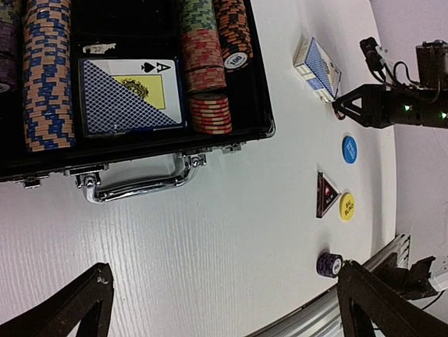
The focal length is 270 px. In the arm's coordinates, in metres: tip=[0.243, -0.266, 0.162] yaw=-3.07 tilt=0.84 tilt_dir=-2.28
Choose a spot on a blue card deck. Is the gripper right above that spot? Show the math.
Blue card deck: at (129, 95)
Spot straight below the gripper: (115, 220)
Gap right in the picture: about 0.001 m
Gap up in the picture: about 0.107 m
Picture right, in the arm's axes = (cos(yaw), sin(yaw)) = (cos(-3.07), sin(-3.07)) = (-0.997, -0.072)
Picture up, in the arm's axes = (-sin(yaw), cos(yaw)) = (0.072, -0.997)
Move = gap right * picture right + gap up * picture up = 0.001 * (-0.997, -0.072) + 0.107 * (0.072, -0.997) = (0.007, -0.107) m
Goal = tip + move = (0.243, -0.266) + (0.007, -0.107) = (0.250, -0.373) m
Distance to move = sqrt(0.007^2 + (-0.107)^2) = 0.107 m
Lined up (within 0.02 m)? 0.107 >= 0.02, so no
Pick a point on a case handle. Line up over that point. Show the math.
Case handle: at (136, 184)
Spot straight below the gripper: (115, 220)
Gap right in the picture: about 0.018 m
Gap up in the picture: about 0.034 m
Picture right, in the arm's axes = (cos(yaw), sin(yaw)) = (cos(-3.07), sin(-3.07)) = (-0.997, -0.072)
Picture up, in the arm's axes = (-sin(yaw), cos(yaw)) = (0.072, -0.997)
Move = gap right * picture right + gap up * picture up = 0.018 * (-0.997, -0.072) + 0.034 * (0.072, -0.997) = (-0.015, -0.035) m
Goal = tip + move = (0.243, -0.266) + (-0.015, -0.035) = (0.228, -0.301) m
Distance to move = sqrt((-0.015)^2 + (-0.035)^2) = 0.038 m
Lined up before moving (within 0.02 m)? 0.038 >= 0.02, so no
